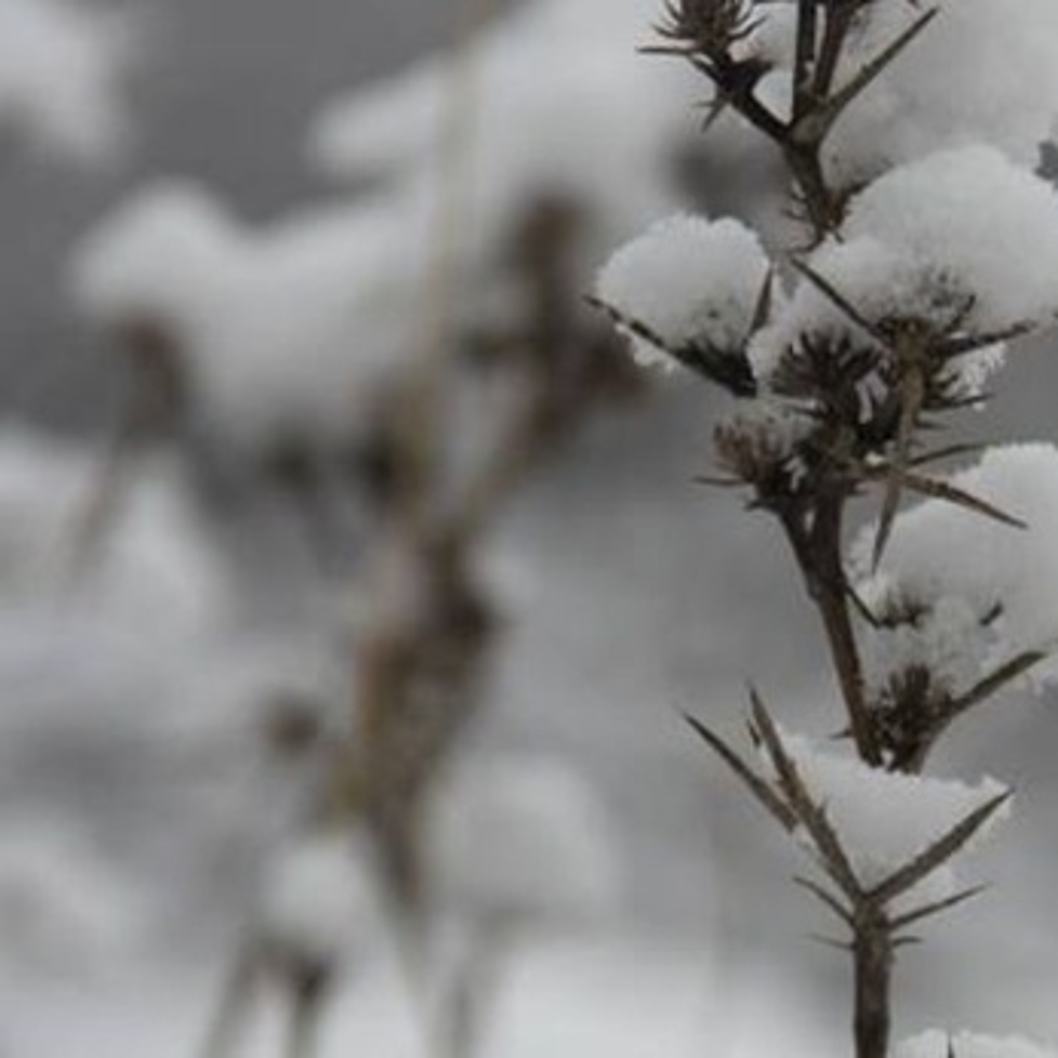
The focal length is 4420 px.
Does the snow-covered bud at [690, 297] measure wider than 0.8 cm across? yes
